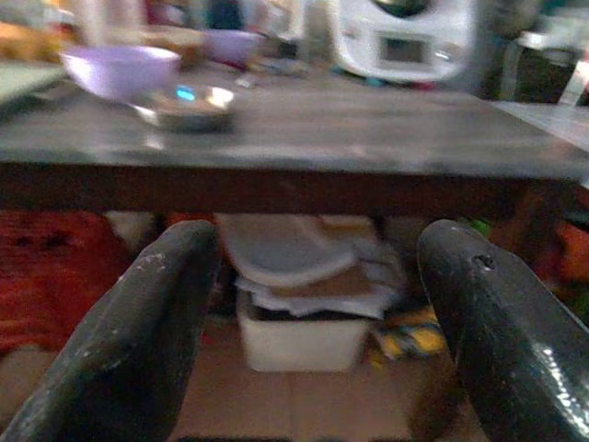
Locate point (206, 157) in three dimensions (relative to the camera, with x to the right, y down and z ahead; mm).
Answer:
(-103, -74, 412)

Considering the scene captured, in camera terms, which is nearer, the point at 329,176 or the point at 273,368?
the point at 329,176

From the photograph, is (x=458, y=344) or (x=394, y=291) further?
(x=394, y=291)

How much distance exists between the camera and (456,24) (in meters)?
0.777

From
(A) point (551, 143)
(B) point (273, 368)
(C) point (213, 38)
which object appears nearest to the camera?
(A) point (551, 143)

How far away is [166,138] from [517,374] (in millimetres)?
439

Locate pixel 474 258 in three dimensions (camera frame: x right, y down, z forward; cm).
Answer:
(3.7, 0.7, 7.8)

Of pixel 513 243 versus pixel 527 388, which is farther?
pixel 513 243

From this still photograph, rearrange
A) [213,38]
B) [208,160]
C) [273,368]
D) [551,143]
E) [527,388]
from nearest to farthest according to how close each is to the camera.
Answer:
[527,388] < [208,160] < [551,143] < [213,38] < [273,368]

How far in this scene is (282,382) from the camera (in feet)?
3.335

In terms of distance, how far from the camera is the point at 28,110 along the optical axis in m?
0.491

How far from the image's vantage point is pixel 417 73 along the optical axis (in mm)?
761

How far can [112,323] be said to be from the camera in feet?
0.197

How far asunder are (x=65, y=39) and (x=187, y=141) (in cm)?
42.2

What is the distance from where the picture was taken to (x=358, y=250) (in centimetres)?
105.8

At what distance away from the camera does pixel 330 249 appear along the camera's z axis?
1006mm

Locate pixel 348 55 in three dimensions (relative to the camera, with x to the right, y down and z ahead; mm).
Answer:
(98, -339, 753)

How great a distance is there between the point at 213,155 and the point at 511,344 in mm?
389

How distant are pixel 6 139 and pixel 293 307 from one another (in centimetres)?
63.4

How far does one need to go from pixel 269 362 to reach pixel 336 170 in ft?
2.389

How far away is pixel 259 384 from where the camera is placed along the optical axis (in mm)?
1008

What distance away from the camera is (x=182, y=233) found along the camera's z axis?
8.8cm

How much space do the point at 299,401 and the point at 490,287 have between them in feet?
3.300
